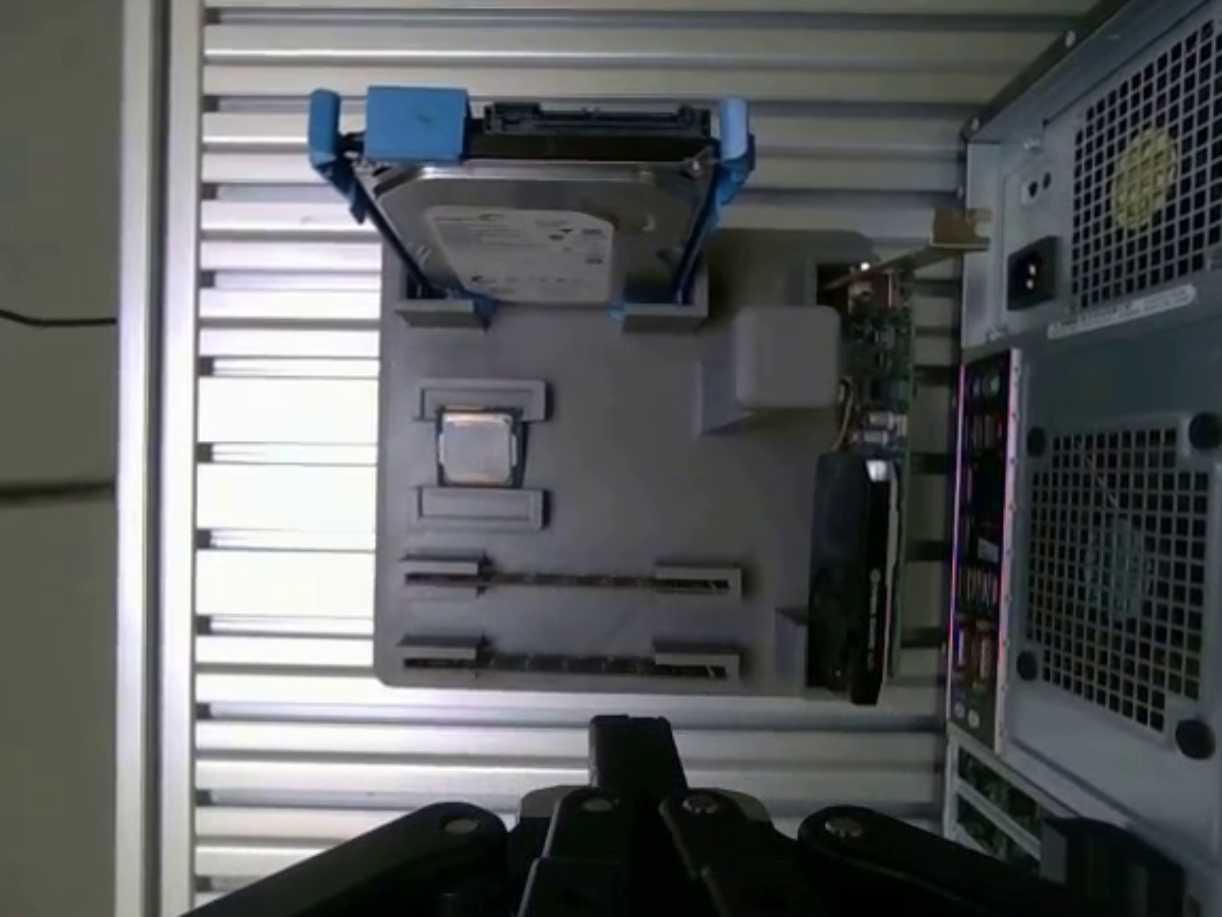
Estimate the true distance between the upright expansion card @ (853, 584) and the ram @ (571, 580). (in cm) The ram @ (571, 580) lies at a distance from the upright expansion card @ (853, 584) of about 12.1 cm.
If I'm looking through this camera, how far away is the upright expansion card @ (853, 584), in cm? The z-distance from the camera to the upright expansion card @ (853, 584) is 30.5 cm.
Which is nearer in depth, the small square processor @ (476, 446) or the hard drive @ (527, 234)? Of the small square processor @ (476, 446) and the hard drive @ (527, 234), nearest the camera position is the hard drive.
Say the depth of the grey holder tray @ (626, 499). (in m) The grey holder tray @ (626, 499) appears at a camera distance of 0.370 m.
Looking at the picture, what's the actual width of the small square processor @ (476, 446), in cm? The small square processor @ (476, 446) measures 3.6 cm across.
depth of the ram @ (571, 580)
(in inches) The camera sees the ram @ (571, 580) at a depth of 14.5 in.
